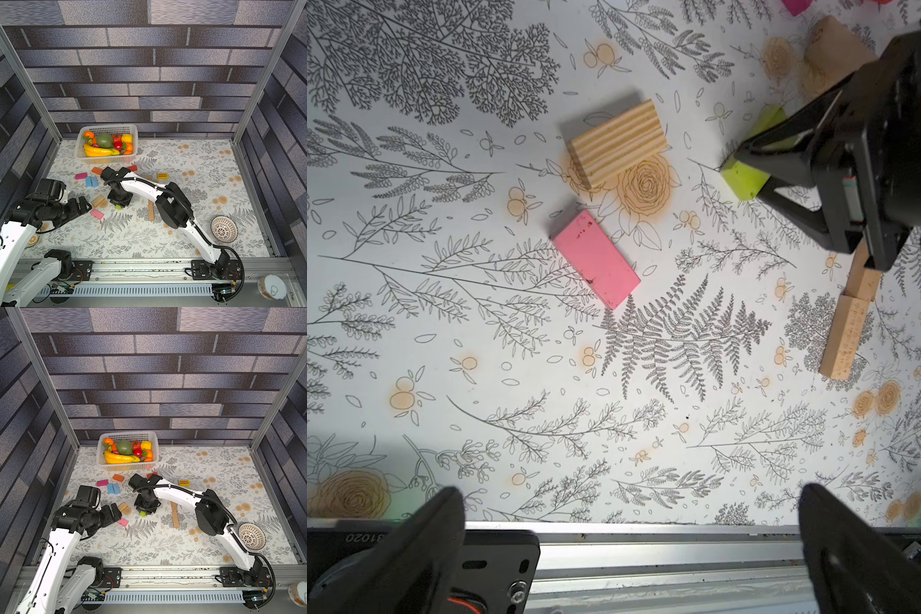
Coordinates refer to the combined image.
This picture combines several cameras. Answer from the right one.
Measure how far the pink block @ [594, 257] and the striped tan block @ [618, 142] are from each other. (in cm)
It's about 6.9cm.
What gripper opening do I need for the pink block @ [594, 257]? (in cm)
Maybe 2.8cm.
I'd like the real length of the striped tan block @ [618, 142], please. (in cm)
6.2cm, roughly.
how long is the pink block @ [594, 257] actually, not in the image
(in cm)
Best guess, 5.9cm.
